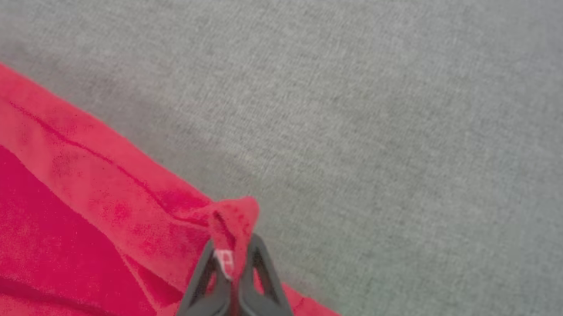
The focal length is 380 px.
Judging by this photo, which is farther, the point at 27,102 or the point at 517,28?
the point at 517,28

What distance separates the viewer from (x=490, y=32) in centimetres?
22.2

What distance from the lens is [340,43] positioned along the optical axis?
20.7 cm

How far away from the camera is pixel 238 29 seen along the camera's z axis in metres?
0.20

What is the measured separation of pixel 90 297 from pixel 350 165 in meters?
0.13

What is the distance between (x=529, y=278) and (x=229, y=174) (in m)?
0.14

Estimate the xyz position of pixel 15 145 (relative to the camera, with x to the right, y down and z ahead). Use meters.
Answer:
(-0.123, -0.006, 0.160)

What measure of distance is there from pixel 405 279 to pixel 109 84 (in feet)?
0.54

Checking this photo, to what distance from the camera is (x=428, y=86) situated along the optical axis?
0.668ft

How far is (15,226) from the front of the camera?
0.15m

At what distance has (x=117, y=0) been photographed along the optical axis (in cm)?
20.1

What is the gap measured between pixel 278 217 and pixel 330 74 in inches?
3.10

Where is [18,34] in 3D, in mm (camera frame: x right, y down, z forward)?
(-140, -67, 186)

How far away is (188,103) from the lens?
0.602ft

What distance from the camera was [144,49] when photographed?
7.52 inches

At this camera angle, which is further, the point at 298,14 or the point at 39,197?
the point at 298,14

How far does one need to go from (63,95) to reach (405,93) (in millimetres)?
170

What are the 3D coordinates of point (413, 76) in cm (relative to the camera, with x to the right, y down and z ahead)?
(6.5, -4.1, 20.5)

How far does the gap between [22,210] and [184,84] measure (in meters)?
0.10

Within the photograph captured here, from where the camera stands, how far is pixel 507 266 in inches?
6.90
